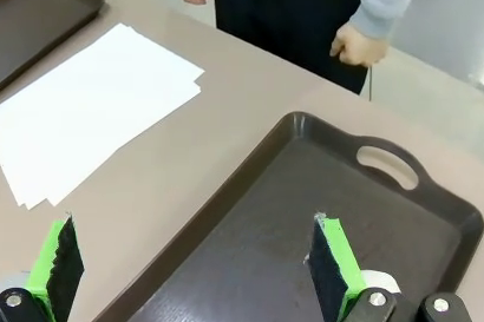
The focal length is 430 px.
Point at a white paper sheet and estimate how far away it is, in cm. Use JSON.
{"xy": [56, 131], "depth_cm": 62.5}
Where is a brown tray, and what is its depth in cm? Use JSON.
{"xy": [34, 13], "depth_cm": 83.5}
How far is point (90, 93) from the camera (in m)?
0.661
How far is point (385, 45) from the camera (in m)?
0.699
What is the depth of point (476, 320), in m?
0.350
